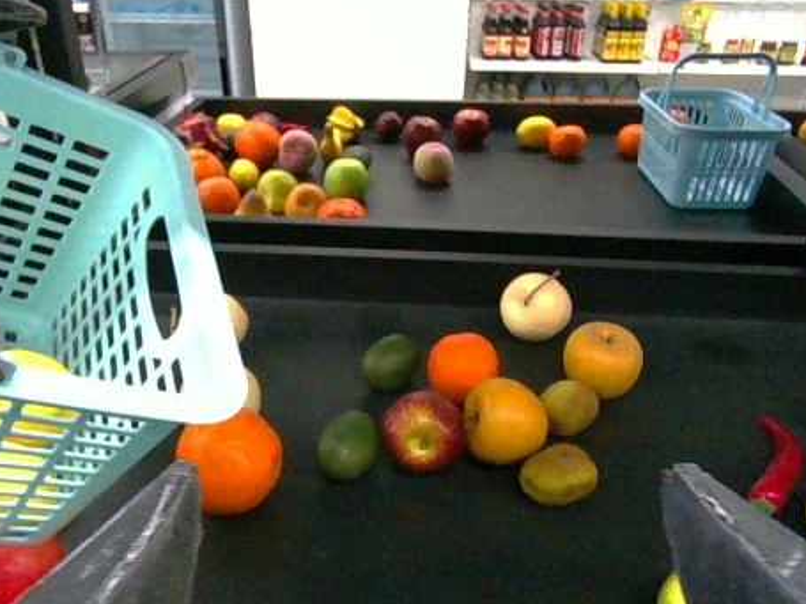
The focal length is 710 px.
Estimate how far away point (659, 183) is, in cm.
164.4
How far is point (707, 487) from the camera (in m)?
0.090
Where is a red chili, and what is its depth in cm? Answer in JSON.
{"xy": [776, 482], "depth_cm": 67.3}
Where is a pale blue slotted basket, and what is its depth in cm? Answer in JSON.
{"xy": [59, 179], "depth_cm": 52.7}
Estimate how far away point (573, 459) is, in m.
0.673
